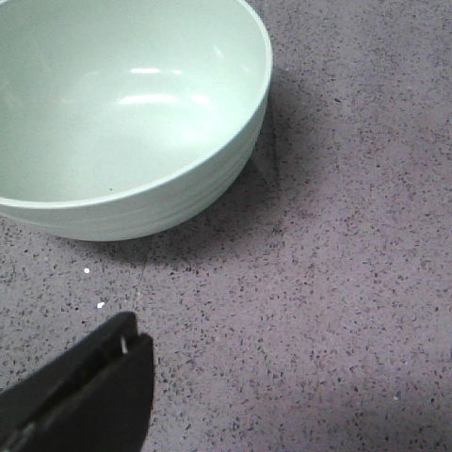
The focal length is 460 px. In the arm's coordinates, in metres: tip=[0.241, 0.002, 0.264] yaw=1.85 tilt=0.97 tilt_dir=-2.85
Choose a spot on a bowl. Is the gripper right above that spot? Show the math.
Bowl: at (129, 104)
Going straight down, the gripper lands at: (309, 445)
Gap right in the image ≈ -0.129 m
Gap up in the image ≈ 0.232 m
Image right, in the arm's axes = (cos(yaw), sin(yaw)) = (cos(1.85), sin(1.85)) = (-0.276, 0.961)
Image up, in the arm's axes = (-sin(yaw), cos(yaw)) = (-0.961, -0.276)
Move = gap right × image right + gap up × image up = -0.129 × (-0.276, 0.961) + 0.232 × (-0.961, -0.276) = (-0.187, -0.188) m
Goal = tip + move = (0.241, 0.002) + (-0.187, -0.188) = (0.054, -0.186) m
Length of the move = √((-0.187)² + (-0.188)²) = 0.265 m
Lined up (within 0.02 m)? 0.265 ≥ 0.02, so no
